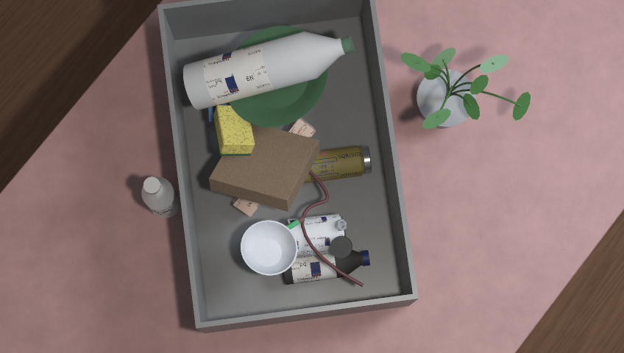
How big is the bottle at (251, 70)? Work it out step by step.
True size ≈ 31.6 cm
Edges: (185, 88), (352, 43)
Size in pixels = √((352 − 185)² + (88 − 43)²) = 173 px
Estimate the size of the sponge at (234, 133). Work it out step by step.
True size ≈ 9.8 cm
Edges: (229, 105), (238, 155)
Size in pixels = √((238 − 229)² + (155 − 105)²) = 51 px
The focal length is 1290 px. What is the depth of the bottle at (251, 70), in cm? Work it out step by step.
Depth = focal length × true size ÷ size in pixels = 1290 × 31.6 ÷ 173 = 235.6 cm
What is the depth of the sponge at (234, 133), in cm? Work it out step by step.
Depth = focal length × true size ÷ size in pixels = 1290 × 9.8 ÷ 51 = 247.9 cm
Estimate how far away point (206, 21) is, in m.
2.491
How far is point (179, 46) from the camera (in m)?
2.586
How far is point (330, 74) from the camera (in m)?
2.579
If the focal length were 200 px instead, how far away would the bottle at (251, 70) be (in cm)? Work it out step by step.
Depth = focal length × true size ÷ size in pixels = 200 × 31.6 ÷ 173 = 36.5 cm
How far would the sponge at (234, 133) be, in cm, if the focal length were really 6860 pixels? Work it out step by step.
Depth = focal length × true size ÷ size in pixels = 6860 × 9.8 ÷ 51 = 1318.2 cm
